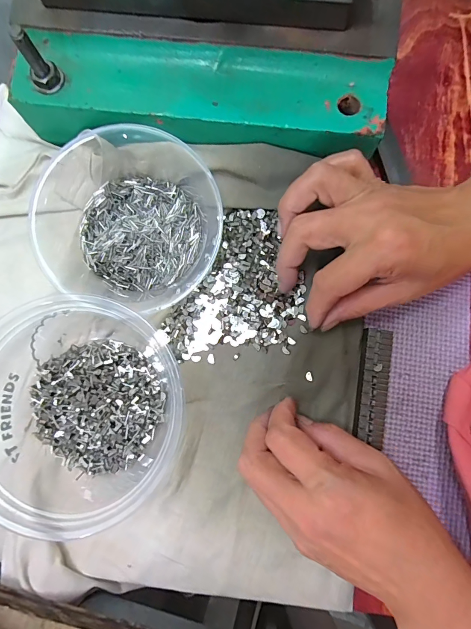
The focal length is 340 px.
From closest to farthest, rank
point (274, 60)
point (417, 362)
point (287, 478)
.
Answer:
point (287, 478) → point (274, 60) → point (417, 362)

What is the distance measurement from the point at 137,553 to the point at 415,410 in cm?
22.0

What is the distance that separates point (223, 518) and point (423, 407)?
0.529 feet

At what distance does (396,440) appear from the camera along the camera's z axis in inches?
9.45

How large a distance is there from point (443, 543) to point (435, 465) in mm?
76

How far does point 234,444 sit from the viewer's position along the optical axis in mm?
236

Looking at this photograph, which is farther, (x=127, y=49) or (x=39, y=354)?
(x=39, y=354)

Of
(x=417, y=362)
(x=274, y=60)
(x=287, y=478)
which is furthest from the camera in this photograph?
(x=417, y=362)

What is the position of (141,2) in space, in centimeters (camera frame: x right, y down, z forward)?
(-6.0, -19.9, 21.7)

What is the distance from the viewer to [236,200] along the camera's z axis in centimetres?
25.0

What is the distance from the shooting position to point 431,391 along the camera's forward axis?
0.804ft

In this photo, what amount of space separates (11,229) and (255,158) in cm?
20.3

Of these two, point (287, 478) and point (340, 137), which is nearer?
point (287, 478)

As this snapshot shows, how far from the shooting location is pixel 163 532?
234 mm

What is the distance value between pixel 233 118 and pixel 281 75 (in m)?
0.043

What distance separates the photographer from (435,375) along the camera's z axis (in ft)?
0.810

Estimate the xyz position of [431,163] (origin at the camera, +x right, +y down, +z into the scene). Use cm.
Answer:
(16.1, -12.4, 27.9)

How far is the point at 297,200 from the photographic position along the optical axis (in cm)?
20.4

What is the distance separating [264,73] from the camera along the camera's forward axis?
22.8cm

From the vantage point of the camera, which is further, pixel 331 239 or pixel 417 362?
pixel 417 362

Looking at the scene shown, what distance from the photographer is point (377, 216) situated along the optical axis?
18.9 centimetres

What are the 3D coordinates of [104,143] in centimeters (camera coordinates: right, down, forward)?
(-9.1, -11.9, 23.6)

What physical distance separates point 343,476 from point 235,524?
105 millimetres
